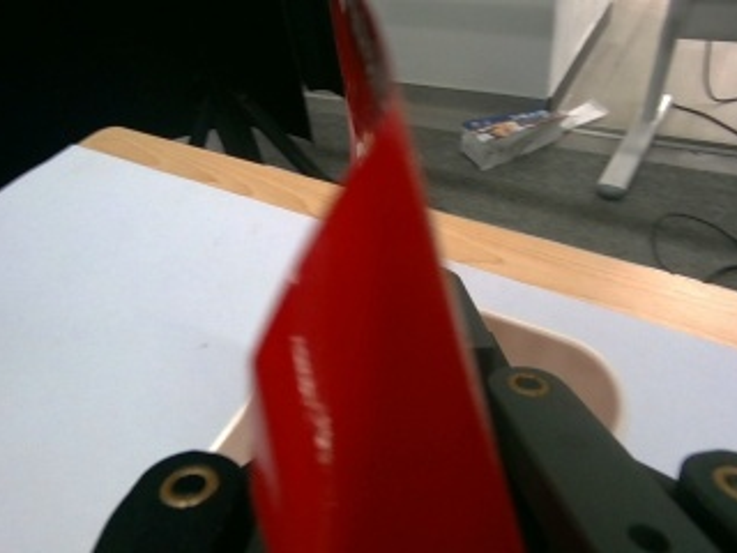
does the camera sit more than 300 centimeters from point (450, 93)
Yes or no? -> No
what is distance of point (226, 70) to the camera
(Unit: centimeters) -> About 136.4 centimeters from the camera.
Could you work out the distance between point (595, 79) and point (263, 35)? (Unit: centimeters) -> About 106.5 centimeters apart.
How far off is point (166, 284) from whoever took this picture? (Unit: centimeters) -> 36.8 centimeters or so.
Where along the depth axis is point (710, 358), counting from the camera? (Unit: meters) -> Looks like 0.258 meters.
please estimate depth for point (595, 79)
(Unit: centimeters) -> Maybe 161.4 centimeters.
